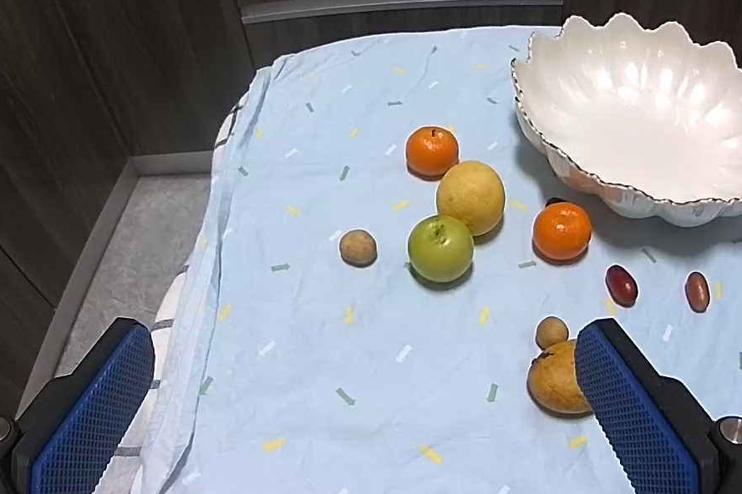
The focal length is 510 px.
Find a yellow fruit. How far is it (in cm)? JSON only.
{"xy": [470, 194], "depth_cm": 37.8}
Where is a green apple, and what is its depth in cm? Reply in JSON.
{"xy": [442, 240], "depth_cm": 35.7}
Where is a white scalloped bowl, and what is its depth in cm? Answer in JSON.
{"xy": [655, 123], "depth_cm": 46.6}
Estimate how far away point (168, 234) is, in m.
1.103
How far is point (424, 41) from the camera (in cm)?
62.8
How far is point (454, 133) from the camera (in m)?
0.499
